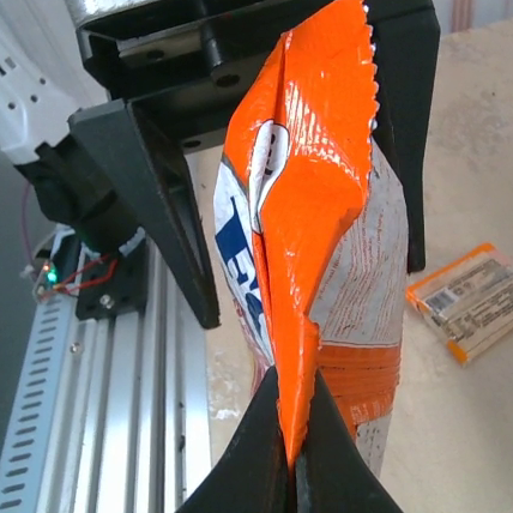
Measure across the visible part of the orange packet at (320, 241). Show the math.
Actual span ≈ 4.0 cm
Edges: (221, 261), (407, 224)
Span in pixels = √((407 − 221)² + (261 − 224)²) = 190 px
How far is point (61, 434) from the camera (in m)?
0.388
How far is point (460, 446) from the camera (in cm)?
32.2
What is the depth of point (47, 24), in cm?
65.3
